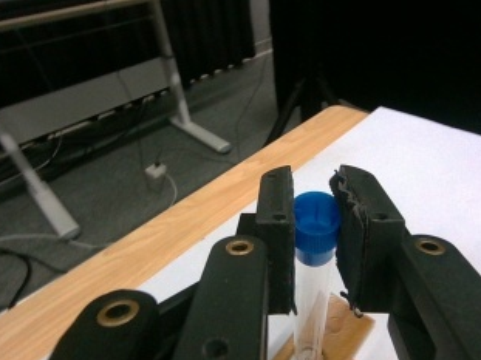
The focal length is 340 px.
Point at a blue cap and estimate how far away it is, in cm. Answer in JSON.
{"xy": [316, 206], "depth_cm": 9.2}
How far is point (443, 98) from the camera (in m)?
0.973
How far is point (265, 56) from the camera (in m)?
2.707
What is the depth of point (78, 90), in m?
1.412
